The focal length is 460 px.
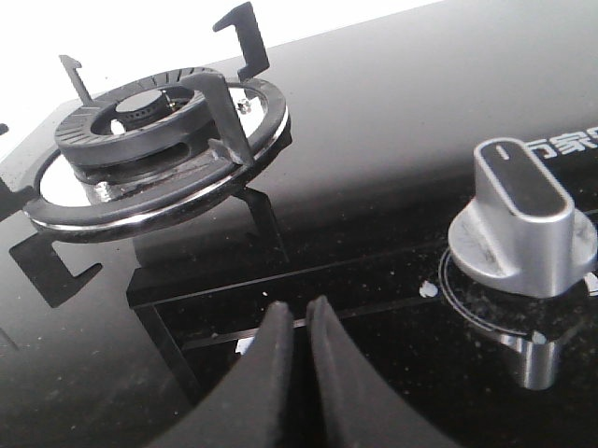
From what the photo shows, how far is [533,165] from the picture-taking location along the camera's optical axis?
0.13 m

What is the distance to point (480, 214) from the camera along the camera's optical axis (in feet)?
0.48

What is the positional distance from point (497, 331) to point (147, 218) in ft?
0.59

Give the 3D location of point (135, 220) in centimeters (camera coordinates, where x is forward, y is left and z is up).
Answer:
(24.4, 8.7, -0.9)

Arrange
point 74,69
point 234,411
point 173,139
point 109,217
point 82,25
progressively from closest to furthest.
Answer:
point 234,411, point 109,217, point 173,139, point 74,69, point 82,25

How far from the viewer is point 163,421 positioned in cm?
14.2

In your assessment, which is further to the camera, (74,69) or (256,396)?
(74,69)

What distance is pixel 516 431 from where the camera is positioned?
4.42 inches

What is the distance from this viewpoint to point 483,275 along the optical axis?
0.436ft

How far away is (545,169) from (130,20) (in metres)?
0.56

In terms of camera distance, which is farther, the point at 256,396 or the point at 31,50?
the point at 31,50

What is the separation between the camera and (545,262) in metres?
0.12

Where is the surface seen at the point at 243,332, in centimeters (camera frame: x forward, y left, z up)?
(16.5, 2.0, -4.6)

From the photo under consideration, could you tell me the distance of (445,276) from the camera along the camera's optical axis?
15.9 cm

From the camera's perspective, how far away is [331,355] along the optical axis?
75mm

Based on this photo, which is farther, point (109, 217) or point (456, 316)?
point (109, 217)

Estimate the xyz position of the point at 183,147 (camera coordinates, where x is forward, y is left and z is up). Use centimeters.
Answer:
(27.9, 7.1, 3.4)

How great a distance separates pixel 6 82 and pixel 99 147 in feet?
1.45

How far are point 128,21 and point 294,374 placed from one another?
1.906ft

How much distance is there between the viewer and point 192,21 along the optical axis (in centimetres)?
55.7

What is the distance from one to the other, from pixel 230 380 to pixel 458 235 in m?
0.10

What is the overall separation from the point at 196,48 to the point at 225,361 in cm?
49.7

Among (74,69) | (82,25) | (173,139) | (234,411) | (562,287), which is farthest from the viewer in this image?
(82,25)
